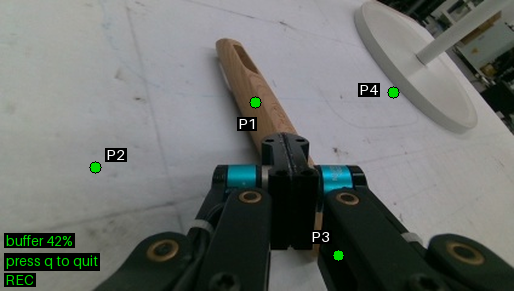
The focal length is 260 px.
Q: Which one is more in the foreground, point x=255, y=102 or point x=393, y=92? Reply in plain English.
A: Point x=255, y=102 is nearer the lens.
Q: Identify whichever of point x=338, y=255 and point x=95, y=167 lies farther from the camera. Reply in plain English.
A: Point x=95, y=167, it's more distant.
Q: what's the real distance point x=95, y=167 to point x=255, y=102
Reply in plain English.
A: Around 2.6 inches, point to point.
